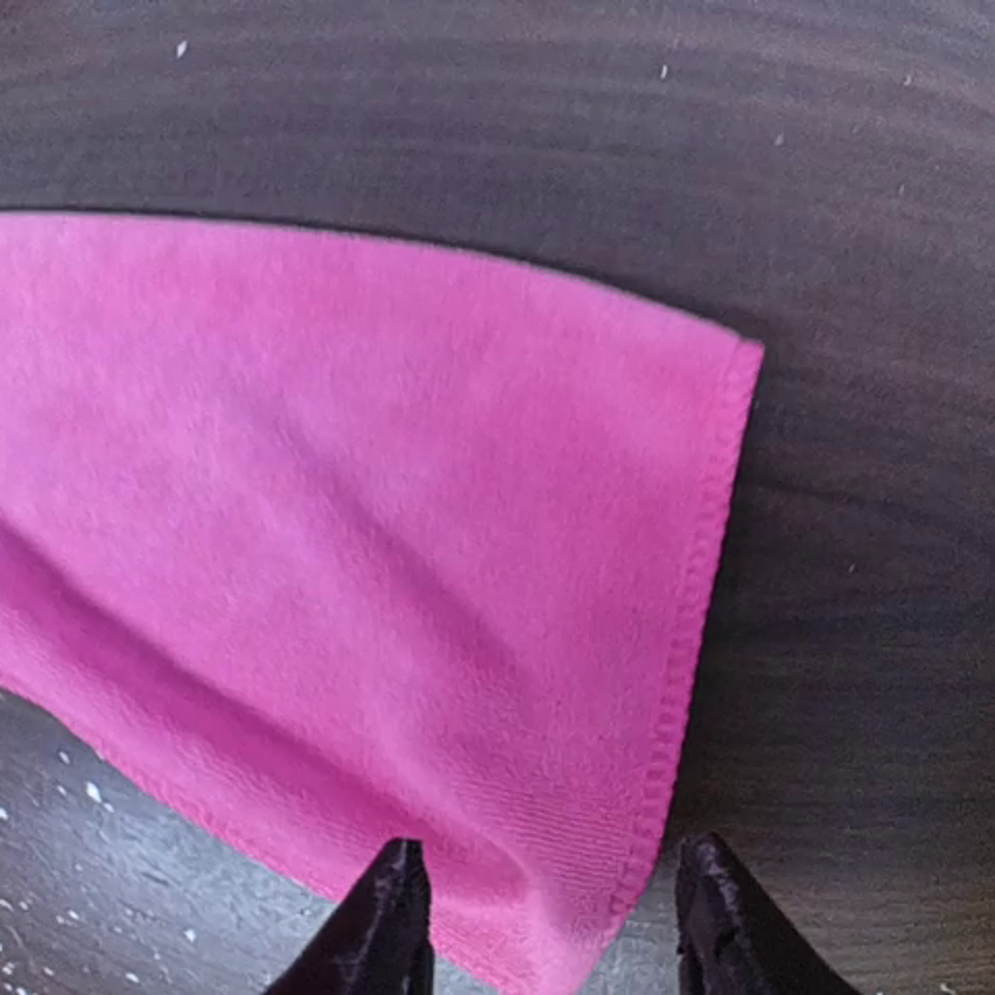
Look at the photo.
Question: Compute the distance along the gripper's forward axis from the finger tips to the pink towel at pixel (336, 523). Measure in centimetres. Leave out the unit.
Answer: 7.2

Question: Give the horizontal offset in the image from the fingertips to the pink towel. Measure in centimetres. Leave out the unit. Count right as positive.
Answer: -4.7

